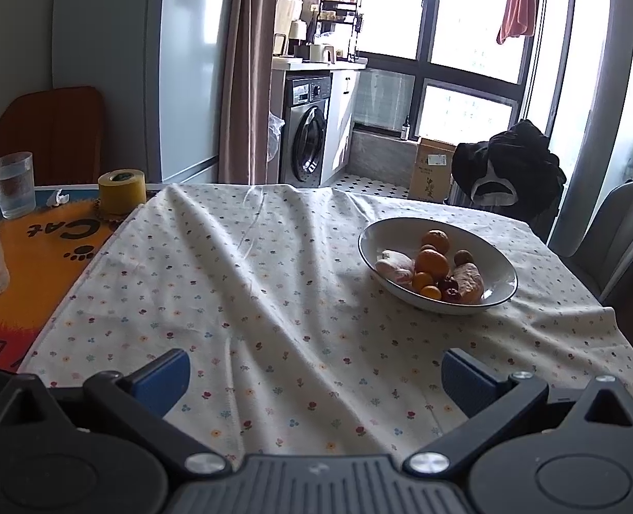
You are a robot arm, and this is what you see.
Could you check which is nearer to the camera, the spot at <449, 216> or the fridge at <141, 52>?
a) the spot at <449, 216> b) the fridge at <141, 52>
a
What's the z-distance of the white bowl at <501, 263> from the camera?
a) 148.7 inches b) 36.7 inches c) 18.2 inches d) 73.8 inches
c
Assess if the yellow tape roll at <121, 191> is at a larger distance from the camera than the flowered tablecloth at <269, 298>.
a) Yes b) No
a
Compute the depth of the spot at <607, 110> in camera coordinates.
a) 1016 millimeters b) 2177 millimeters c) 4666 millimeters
a
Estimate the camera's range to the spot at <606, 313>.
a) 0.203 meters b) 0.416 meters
b
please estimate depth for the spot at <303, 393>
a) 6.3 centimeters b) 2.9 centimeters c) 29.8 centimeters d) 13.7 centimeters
c
